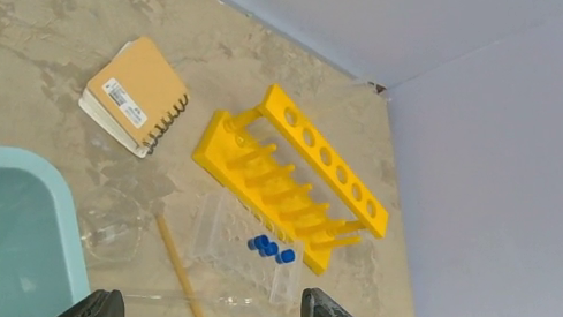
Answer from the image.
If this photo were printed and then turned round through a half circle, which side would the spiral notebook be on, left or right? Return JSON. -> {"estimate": "right"}
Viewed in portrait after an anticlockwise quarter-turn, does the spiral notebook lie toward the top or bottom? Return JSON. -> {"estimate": "bottom"}
